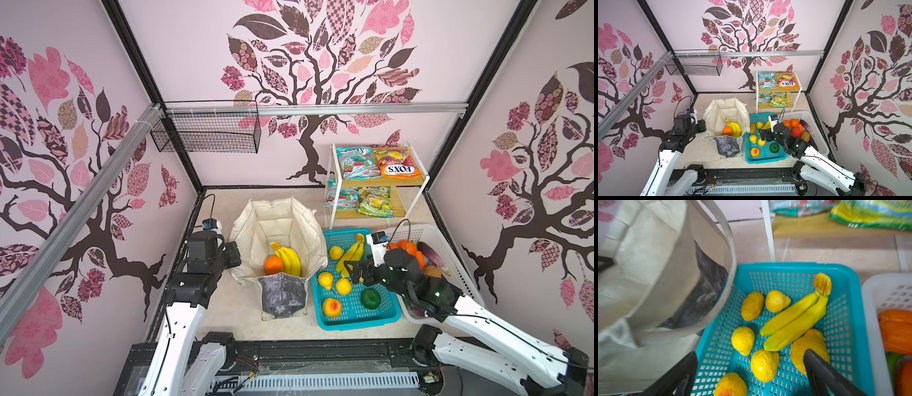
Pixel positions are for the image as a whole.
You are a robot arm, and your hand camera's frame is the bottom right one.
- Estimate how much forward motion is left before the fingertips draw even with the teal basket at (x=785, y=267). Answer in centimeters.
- 17.7 centimeters
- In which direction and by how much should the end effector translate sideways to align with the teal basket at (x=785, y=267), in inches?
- Right: 3.1 inches
